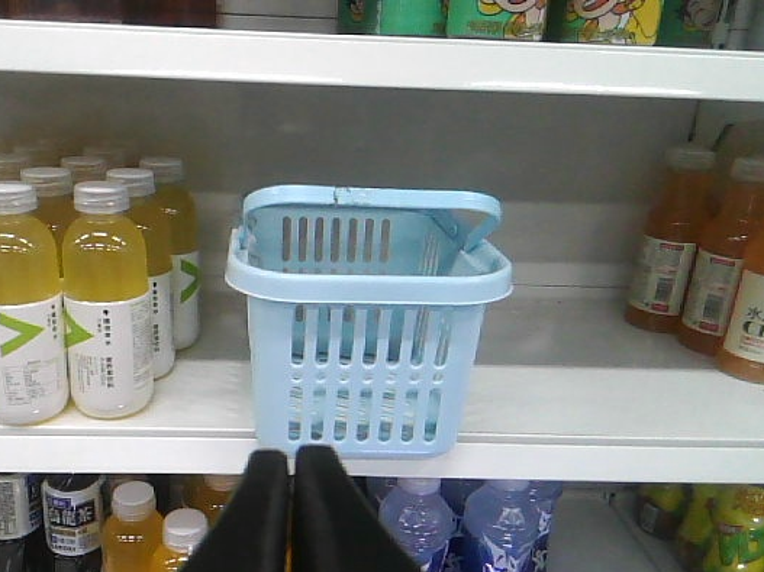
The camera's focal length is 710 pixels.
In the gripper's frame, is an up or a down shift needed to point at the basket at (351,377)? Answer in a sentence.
To aim directly at the basket at (351,377), the end effector must shift, in its own frame, down.
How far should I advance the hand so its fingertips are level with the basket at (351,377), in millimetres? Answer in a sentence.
The forward offset of the basket at (351,377) from the gripper's fingertips along the approach axis is 347 mm.
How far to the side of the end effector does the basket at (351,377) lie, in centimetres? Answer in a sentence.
Measured sideways from the fingers, the position of the basket at (351,377) is 4.9 cm to the right.
